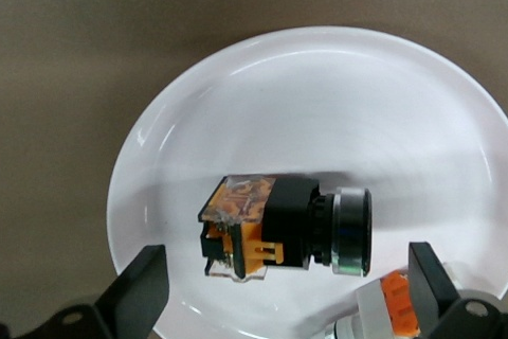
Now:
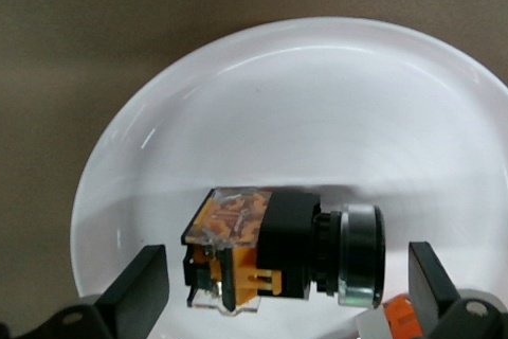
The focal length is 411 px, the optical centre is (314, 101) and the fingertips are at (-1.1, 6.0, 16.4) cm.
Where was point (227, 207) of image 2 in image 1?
[237, 191]
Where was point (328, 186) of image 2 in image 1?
[326, 173]
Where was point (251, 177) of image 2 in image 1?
[258, 165]
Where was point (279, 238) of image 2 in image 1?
[281, 216]
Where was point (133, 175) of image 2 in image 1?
[158, 165]
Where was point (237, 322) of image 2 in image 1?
[247, 289]
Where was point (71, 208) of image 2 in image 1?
[106, 195]
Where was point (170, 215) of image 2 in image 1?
[190, 198]
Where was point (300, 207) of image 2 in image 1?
[299, 190]
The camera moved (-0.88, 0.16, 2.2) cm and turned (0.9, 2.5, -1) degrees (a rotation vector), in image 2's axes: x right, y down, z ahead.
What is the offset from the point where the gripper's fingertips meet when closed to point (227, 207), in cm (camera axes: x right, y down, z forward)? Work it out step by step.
In image 1: (237, 191)
Lens distortion: small, but there's too little parallax to triangulate reliably
Estimated depth ≈ 14.8 cm
Right of the camera = (x − centre x) × depth / focal length = (227 − 314) × 14.8 / 411 = -3.1 cm
Down from the camera = (y − centre y) × depth / focal length = (207 − 101) × 14.8 / 411 = 3.8 cm
Offset = (right, down, depth) − fingertips = (-3.1, 3.8, 14.8) − (-1.1, 6.0, 16.4) = (-2.0, -2.2, -1.6) cm
If I closed now, would that point be between the fingertips? no
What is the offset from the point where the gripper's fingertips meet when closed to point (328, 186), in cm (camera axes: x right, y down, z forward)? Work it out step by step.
In image 1: (326, 173)
Lens distortion: small
With the camera's turn undone = (326, 173) rotated by (-0.9, -2.5, 1) degrees = (307, 180)
Shift in x = 307 − 328 = -21 px
Pixels from centre = 307 − 314 = -7 px
Depth = (focal length × move right − pixels from centre × move ahead) / shift = (411 × (-0.88) − (-7) × 2.2) / (-21) = (-361.68 − (-15.4)) / (-21) = -346.28 / (-21) = 16.5 cm
Right of the camera = (x − centre x) × depth / focal length = (328 − 314) × 16.5 / 411 = 0.6 cm
Down from the camera = (y − centre y) × depth / focal length = (186 − 101) × 16.5 / 411 = 3.4 cm
Offset = (right, down, depth) − fingertips = (0.6, 3.4, 16.5) − (-1.1, 6.0, 16.4) = (1.7, -2.6, 0.1) cm
If I closed now, would that point be between the fingertips? no
